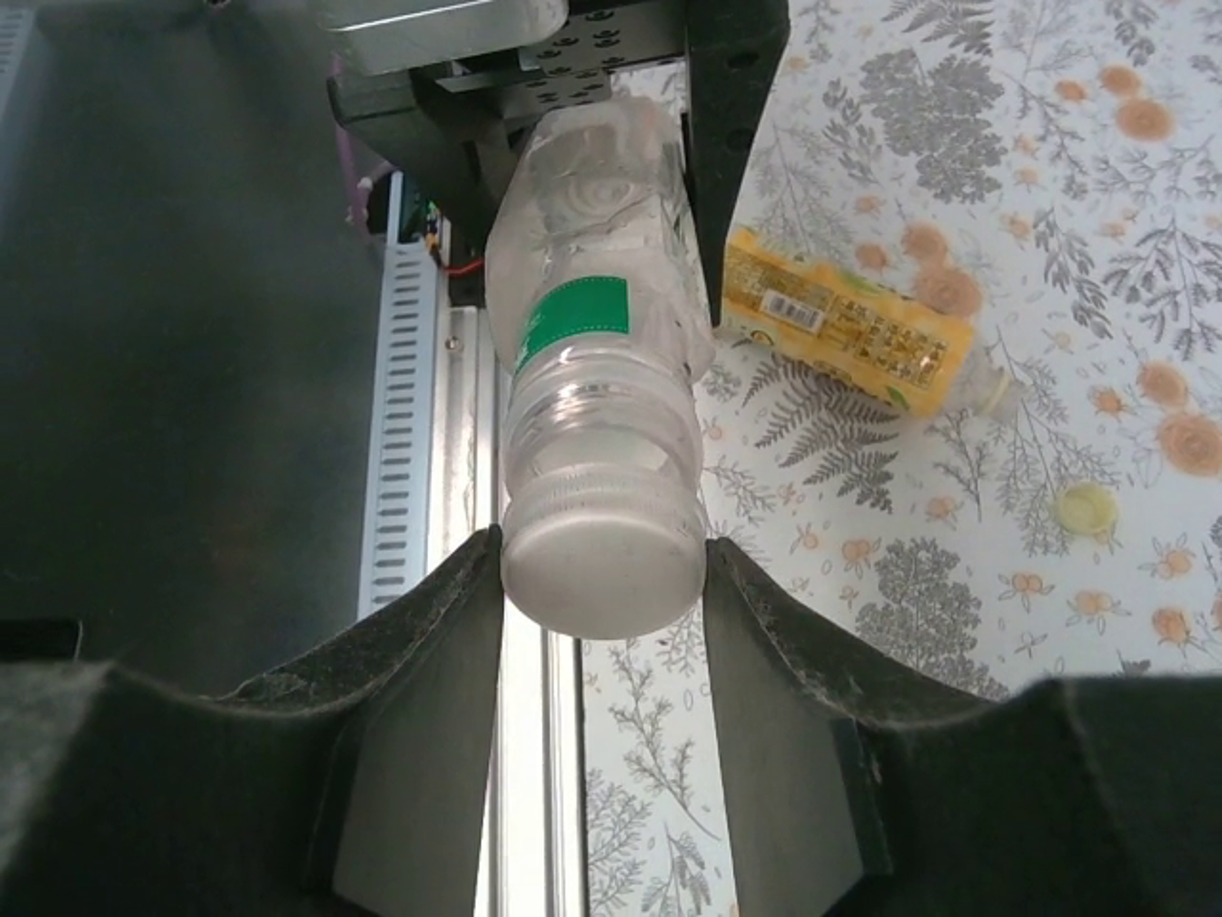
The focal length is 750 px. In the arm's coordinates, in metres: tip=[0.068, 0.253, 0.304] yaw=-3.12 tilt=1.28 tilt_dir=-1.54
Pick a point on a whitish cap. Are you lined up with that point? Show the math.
Whitish cap: at (596, 562)
Where the gripper would land if it went straight down: (605, 552)
Error right in the picture: about -0.001 m
Error up in the picture: about -0.005 m
Picture right, in the arm's axes = (cos(yaw), sin(yaw)) = (cos(-3.12), sin(-3.12)) = (-1.000, -0.022)
Picture up, in the arm's axes = (-sin(yaw), cos(yaw)) = (0.022, -1.000)
Move = error right * picture right + error up * picture up = -0.001 * (-1.000, -0.022) + (-0.005) * (0.022, -1.000) = (0.001, 0.005) m
Goal = tip + move = (0.068, 0.253) + (0.001, 0.005) = (0.069, 0.258) m
Length of the move = sqrt(0.001^2 + 0.005^2) = 0.005 m
Lined up (within 0.02 m)? 0.005 < 0.02, so yes
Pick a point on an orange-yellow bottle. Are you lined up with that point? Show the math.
Orange-yellow bottle: at (841, 316)
Where the gripper would land if it went straight down: (605, 552)
Error right in the picture: about 0.122 m
Error up in the picture: about 0.206 m
Picture right, in the arm's axes = (cos(yaw), sin(yaw)) = (cos(-3.12), sin(-3.12)) = (-1.000, -0.022)
Picture up, in the arm's axes = (-sin(yaw), cos(yaw)) = (0.022, -1.000)
Move = error right * picture right + error up * picture up = 0.122 * (-1.000, -0.022) + 0.206 * (0.022, -1.000) = (-0.117, -0.209) m
Goal = tip + move = (0.068, 0.253) + (-0.117, -0.209) = (-0.049, 0.044) m
Length of the move = sqrt((-0.117)^2 + (-0.209)^2) = 0.240 m
Lined up (within 0.02 m)? 0.240 >= 0.02, so no
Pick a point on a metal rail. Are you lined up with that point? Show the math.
Metal rail: at (466, 440)
Where the gripper would land if it went straight down: (605, 552)
Error right in the picture: about -0.108 m
Error up in the picture: about 0.160 m
Picture right, in the arm's axes = (cos(yaw), sin(yaw)) = (cos(-3.12), sin(-3.12)) = (-1.000, -0.022)
Picture up, in the arm's axes = (-sin(yaw), cos(yaw)) = (0.022, -1.000)
Move = error right * picture right + error up * picture up = -0.108 * (-1.000, -0.022) + 0.160 * (0.022, -1.000) = (0.112, -0.158) m
Goal = tip + move = (0.068, 0.253) + (0.112, -0.158) = (0.180, 0.095) m
Length of the move = sqrt(0.112^2 + (-0.158)^2) = 0.194 m
Lined up (within 0.02 m)? 0.194 >= 0.02, so no
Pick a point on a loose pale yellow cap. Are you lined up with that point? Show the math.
Loose pale yellow cap: at (1085, 507)
Where the gripper would land if it went straight down: (605, 552)
Error right in the picture: about 0.268 m
Error up in the picture: about 0.108 m
Picture right, in the arm's axes = (cos(yaw), sin(yaw)) = (cos(-3.12), sin(-3.12)) = (-1.000, -0.022)
Picture up, in the arm's axes = (-sin(yaw), cos(yaw)) = (0.022, -1.000)
Move = error right * picture right + error up * picture up = 0.268 * (-1.000, -0.022) + 0.108 * (0.022, -1.000) = (-0.266, -0.114) m
Goal = tip + move = (0.068, 0.253) + (-0.266, -0.114) = (-0.198, 0.139) m
Length of the move = sqrt((-0.266)^2 + (-0.114)^2) = 0.289 m
Lined up (within 0.02 m)? 0.289 >= 0.02, so no
